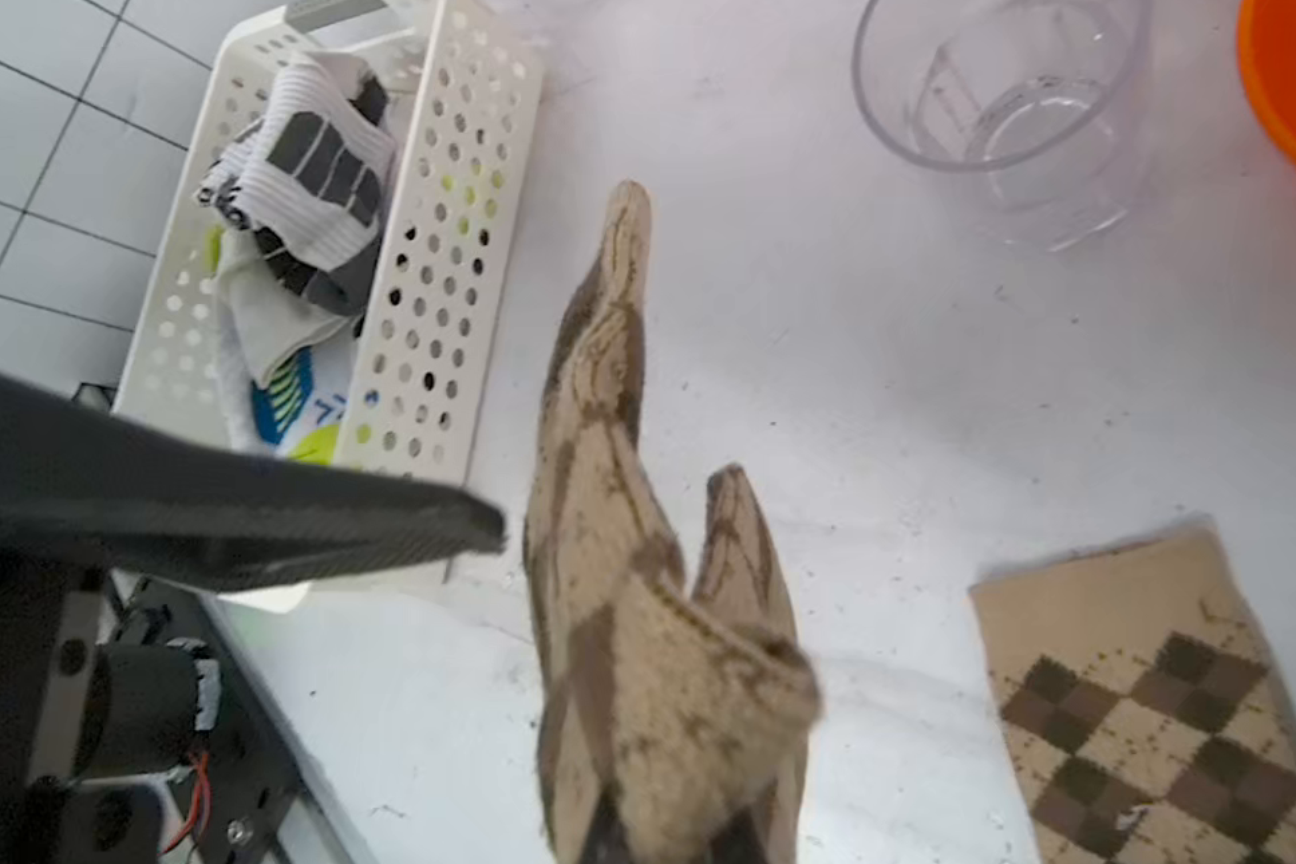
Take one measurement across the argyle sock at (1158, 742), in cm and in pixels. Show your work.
Actual size ≈ 7.6 cm
Edge pixels: (1020, 782), (1284, 707)
Apparent size = sqrt((1284 - 1020)^2 + (782 - 707)^2) = 274 px
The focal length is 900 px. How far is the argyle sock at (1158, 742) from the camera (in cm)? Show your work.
Distance = focal length * actual size / apparent size = 900 * 7.6 / 274 = 25.0 cm
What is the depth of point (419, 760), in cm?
41.8
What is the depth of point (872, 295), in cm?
35.7
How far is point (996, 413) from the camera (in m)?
0.32
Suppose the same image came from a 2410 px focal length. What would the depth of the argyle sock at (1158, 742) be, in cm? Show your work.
Distance = focal length * actual size / apparent size = 2410 * 7.6 / 274 = 66.8 cm
